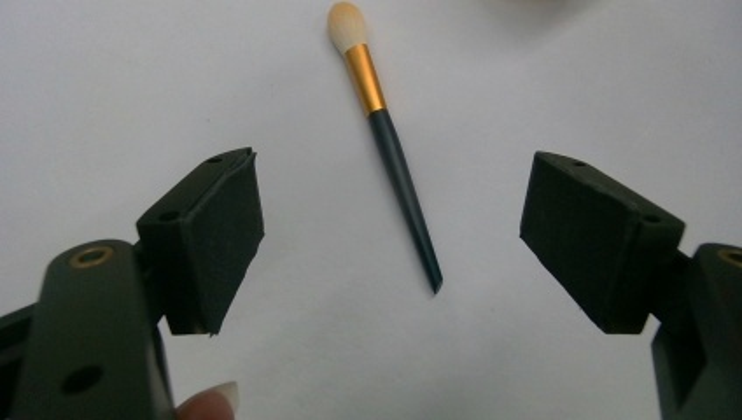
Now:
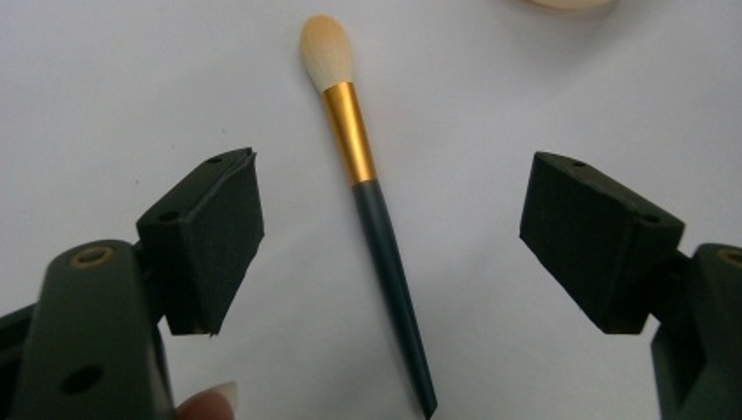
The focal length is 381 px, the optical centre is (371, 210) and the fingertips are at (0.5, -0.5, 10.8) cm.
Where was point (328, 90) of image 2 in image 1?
[348, 50]
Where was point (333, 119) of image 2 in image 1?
[353, 71]
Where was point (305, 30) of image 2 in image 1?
[331, 12]
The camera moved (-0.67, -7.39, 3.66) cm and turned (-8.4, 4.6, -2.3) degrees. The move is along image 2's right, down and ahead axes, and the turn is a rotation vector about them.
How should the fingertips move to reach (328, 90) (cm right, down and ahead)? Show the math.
In image 1: (348, 50)
Lens distortion: small
With the camera's turn undone = (348, 50) rotated by (8.4, -4.6, 2.3) degrees = (322, -24)
Shift in y = -24 − 90 = -114 px
Pixels from centre = -24 − 210 = -234 px
Depth = (focal length × move down − pixels from centre × move ahead) / shift = (381 × (-7.39) − (-234) × 3.66) / (-114) = (-2815.59 − (-856.44)) / (-114) = -1959.15 / (-114) = 17.2 cm
Right of the camera = (x − centre x) × depth / focal length = (328 − 371) × 17.2 / 381 = -1.9 cm
Down from the camera = (y − centre y) × depth / focal length = (90 − 210) × 17.2 / 381 = -5.4 cm
From the fingertips = (right, down, depth) − fingertips = (-1.9, -5.4, 17.2) − (0.5, -0.5, 10.8) = (-2.4, -4.9, 6.4) cm
Between the fingers? no
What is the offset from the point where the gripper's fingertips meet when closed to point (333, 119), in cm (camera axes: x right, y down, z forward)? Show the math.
In image 1: (353, 71)
Lens distortion: small
With the camera's turn undone = (353, 71) rotated by (8.4, -4.6, 2.3) degrees = (327, 1)
Shift in y = 1 − 119 = -118 px
Pixels from centre = 1 − 210 = -209 px
Depth = (focal length × move down − pixels from centre × move ahead) / shift = (381 × (-7.39) − (-209) × 3.66) / (-118) = (-2815.59 − (-764.94)) / (-118) = -2050.65 / (-118) = 17.4 cm
Right of the camera = (x − centre x) × depth / focal length = (333 − 371) × 17.4 / 381 = -1.7 cm
Down from the camera = (y − centre y) × depth / focal length = (119 − 210) × 17.4 / 381 = -4.2 cm
From the fingertips = (right, down, depth) − fingertips = (-1.7, -4.2, 17.4) − (0.5, -0.5, 10.8) = (-2.2, -3.7, 6.6) cm
Between the fingers? no
